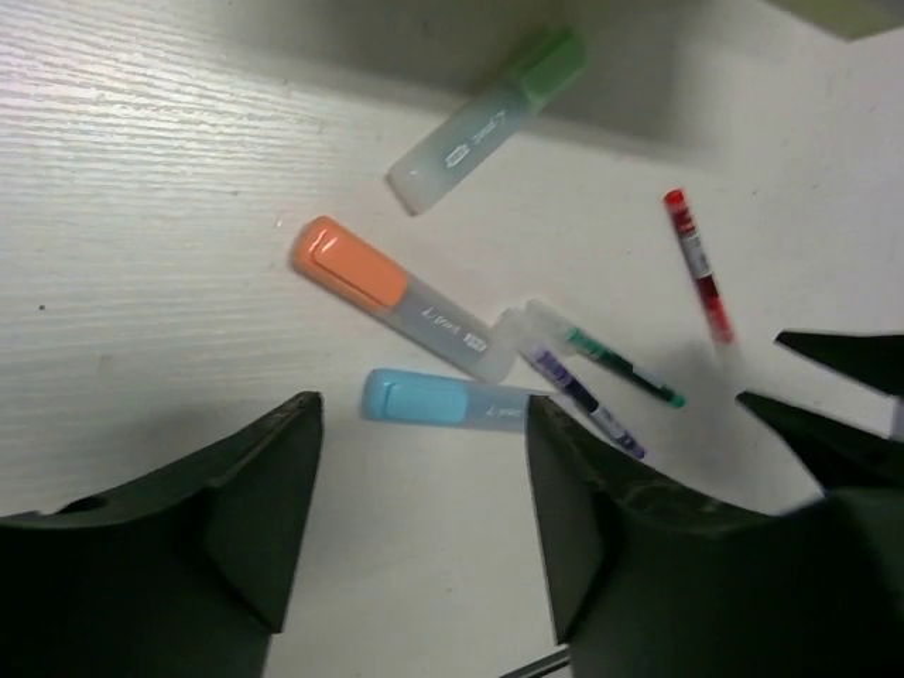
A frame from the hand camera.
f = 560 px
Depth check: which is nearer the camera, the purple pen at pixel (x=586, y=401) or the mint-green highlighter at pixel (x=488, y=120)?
That would be the mint-green highlighter.

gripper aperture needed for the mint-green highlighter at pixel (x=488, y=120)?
0.024 m, roughly.

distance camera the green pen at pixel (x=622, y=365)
Roughly 0.321 m from the viewpoint.

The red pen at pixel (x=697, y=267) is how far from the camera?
Looks like 0.346 m.

